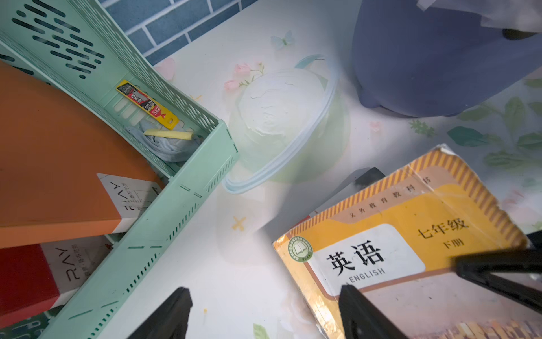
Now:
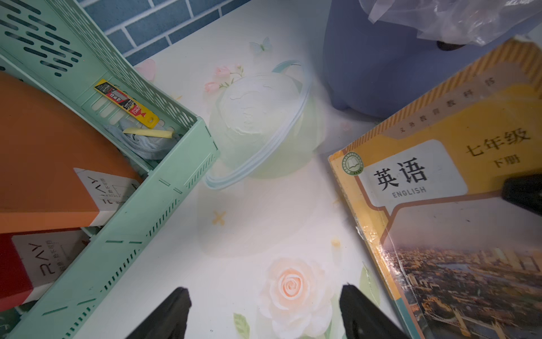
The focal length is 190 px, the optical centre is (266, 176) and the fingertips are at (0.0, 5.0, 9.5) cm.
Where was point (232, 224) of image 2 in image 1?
[251, 230]
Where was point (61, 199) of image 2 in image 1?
[85, 207]
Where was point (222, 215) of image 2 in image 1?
[241, 221]
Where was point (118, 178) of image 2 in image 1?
[139, 182]
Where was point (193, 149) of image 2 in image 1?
[214, 152]
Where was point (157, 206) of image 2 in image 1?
[177, 210]
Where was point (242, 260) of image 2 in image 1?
[262, 268]
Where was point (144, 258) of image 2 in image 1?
[164, 261]
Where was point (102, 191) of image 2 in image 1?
[124, 196]
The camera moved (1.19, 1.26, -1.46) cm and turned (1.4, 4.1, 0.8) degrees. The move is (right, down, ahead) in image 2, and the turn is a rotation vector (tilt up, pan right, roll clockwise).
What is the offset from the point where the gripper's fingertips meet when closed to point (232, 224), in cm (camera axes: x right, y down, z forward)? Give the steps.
In image 1: (251, 230)
Lens distortion: small
With the camera's turn undone = (251, 230) rotated by (-1.4, -4.1, -0.8) degrees = (238, 236)
Disparity in y = 236 − 224 = 12 px
Pixels from centre = 236 − 176 = 60 px
Depth = (focal length × move down − pixels from centre × move ahead) / disparity = (190 × 1.26 − 60 × (-1.46)) / 12 = (239.4 − (-87.6)) / 12 = 327 / 12 = 27.2 cm
Right of the camera ≈ -4.9 cm
Down from the camera ≈ 6.3 cm
Offset = (right, down, depth) − fingertips = (-4.9, 6.3, 27.2) − (0.0, 5.0, 9.5) = (-4.9, 1.3, 17.7) cm
Is that point where the fingertips would close? no
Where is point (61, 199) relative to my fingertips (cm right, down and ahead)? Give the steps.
In image 1: (85, 207)
Lens distortion: small
With the camera's turn undone = (85, 207) rotated by (-1.4, -4.1, -0.8) degrees = (57, 217)
Disparity in y = 217 − 199 = 18 px
Pixels from centre = 217 − 176 = 41 px
Depth = (focal length × move down − pixels from centre × move ahead) / disparity = (190 × 1.26 − 41 × (-1.46)) / 18 = (239.4 − (-59.86)) / 18 = 299.26 / 18 = 16.6 cm
Right of the camera ≈ -18.0 cm
Down from the camera ≈ 1.8 cm
Offset = (right, down, depth) − fingertips = (-18.0, 1.8, 16.6) − (0.0, 5.0, 9.5) = (-18.0, -3.2, 7.1) cm
Is that point where the fingertips would close? no
